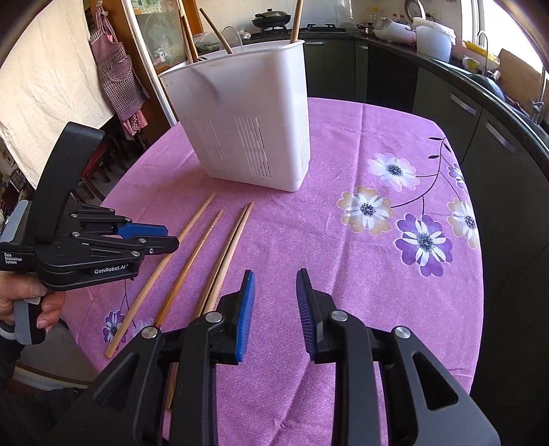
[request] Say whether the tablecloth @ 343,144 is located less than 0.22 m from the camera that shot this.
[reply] no
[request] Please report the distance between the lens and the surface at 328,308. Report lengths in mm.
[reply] about 91 mm
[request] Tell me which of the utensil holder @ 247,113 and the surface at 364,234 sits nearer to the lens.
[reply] the utensil holder @ 247,113
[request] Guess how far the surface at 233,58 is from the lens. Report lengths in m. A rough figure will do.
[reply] about 0.12 m
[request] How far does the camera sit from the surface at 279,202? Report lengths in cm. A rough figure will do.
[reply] about 23 cm
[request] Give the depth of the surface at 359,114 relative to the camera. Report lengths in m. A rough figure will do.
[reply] about 0.33 m
